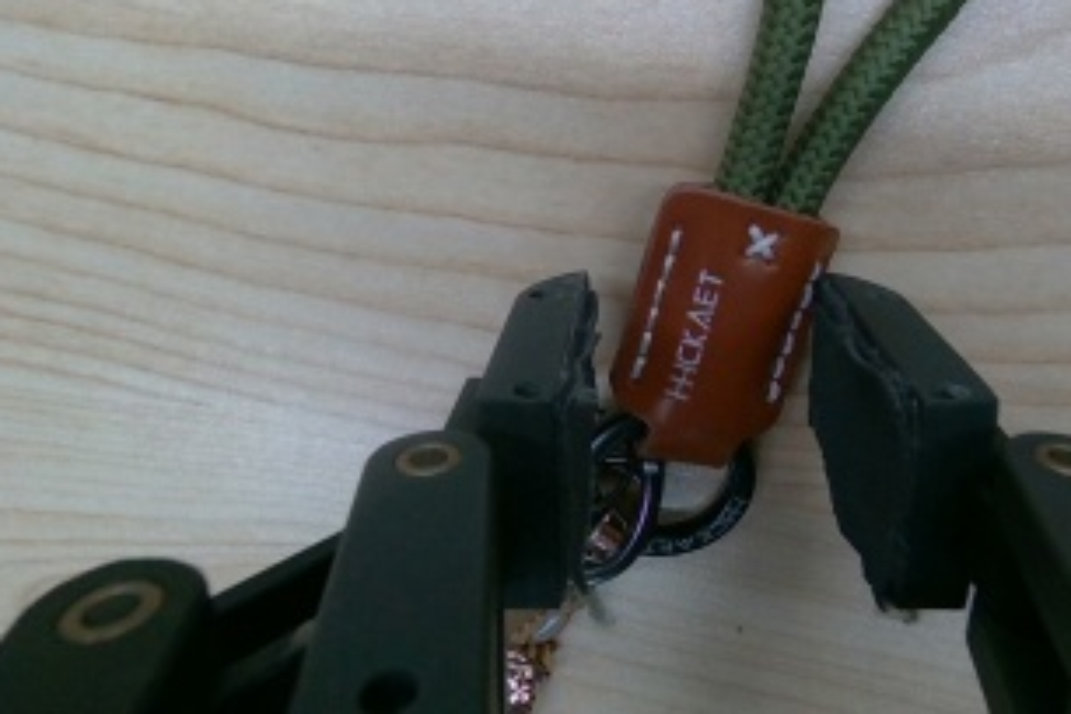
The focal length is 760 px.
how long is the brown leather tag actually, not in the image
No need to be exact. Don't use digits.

three centimetres

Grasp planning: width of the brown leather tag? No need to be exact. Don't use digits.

two centimetres

